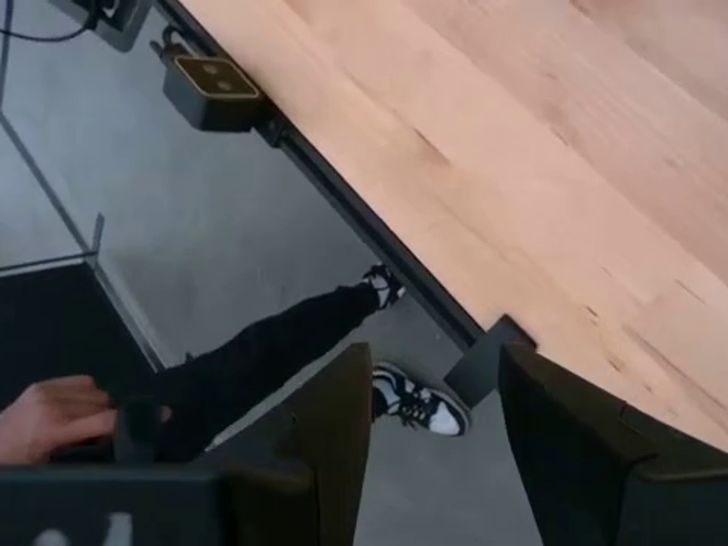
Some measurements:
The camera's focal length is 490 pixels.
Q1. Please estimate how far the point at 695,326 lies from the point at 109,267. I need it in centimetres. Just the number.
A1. 242.2

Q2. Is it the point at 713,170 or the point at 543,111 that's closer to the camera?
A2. point at 713,170

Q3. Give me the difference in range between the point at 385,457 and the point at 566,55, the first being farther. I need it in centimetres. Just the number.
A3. 118.0

